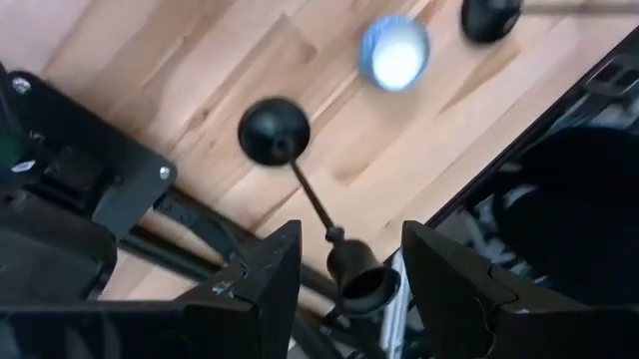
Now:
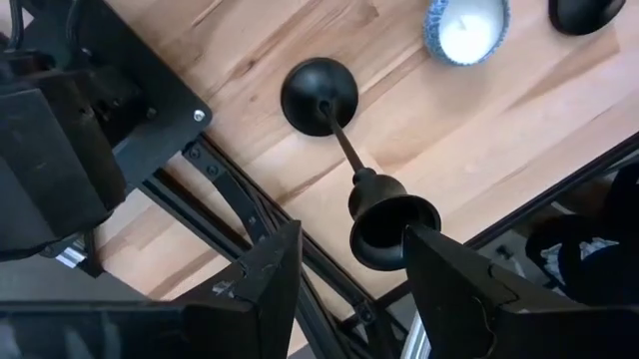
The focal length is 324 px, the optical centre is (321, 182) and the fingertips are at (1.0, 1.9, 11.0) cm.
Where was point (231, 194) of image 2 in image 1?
[208, 235]
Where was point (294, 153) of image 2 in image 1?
[258, 182]
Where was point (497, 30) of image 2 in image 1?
[421, 54]
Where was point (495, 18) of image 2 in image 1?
[418, 44]
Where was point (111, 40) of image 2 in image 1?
[60, 120]
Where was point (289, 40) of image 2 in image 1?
[238, 86]
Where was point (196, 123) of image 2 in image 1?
[163, 181]
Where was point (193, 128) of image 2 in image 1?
[160, 185]
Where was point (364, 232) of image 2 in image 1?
[346, 290]
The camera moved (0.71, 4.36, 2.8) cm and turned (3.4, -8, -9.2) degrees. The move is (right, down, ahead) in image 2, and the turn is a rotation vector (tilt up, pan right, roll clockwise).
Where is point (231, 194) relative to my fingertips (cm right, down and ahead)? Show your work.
In image 1: (208, 235)
Lens distortion: small
Corrected for the turn = (208, 235) rotated by (-3.4, 8, 9.2) degrees = (247, 238)
Disparity in y = 238 − 194 = 44 px
Pixels from centre = 238 − 182 = 56 px
Depth = (focal length × move down − pixels from centre × move ahead) ÷ disparity = (324 × 4.36 − 56 × 2.8) ÷ 44 = (1412.64 − 156.8) ÷ 44 = 1255.84 ÷ 44 = 28.5 cm
Right of the camera = (x − centre x) × depth ÷ focal length = (231 − 321) × 28.5 ÷ 324 = -7.9 cm
Down from the camera = (y − centre y) × depth ÷ focal length = (194 − 182) × 28.5 ÷ 324 = 1.1 cm
Offset = (right, down, depth) − fingertips = (-7.9, 1.1, 28.5) − (1.0, 1.9, 11.0) = (-8.9, -0.8, 17.5) cm
Between the fingers? no
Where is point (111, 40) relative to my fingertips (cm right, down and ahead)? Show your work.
In image 1: (60, 120)
Lens distortion: small
Corrected for the turn = (60, 120) rotated by (-3.4, 8, 9.2) degrees = (140, 111)
Disparity in y = 111 − 40 = 71 px
Pixels from centre = 111 − 182 = -71 px
Depth = (focal length × move down − pixels from centre × move ahead) ÷ disparity = (324 × 4.36 − (-71) × 2.8) ÷ 71 = (1412.64 − (-198.8)) ÷ 71 = 1611.44 ÷ 71 = 22.7 cm
Right of the camera ≈ -15.0 cm
Down from the camera ≈ -10.1 cm
Offset = (right, down, depth) − fingertips = (-15.0, -10.1, 22.7) − (1.0, 1.9, 11.0) = (-16.0, -12.0, 11.7) cm
Between the fingers? no
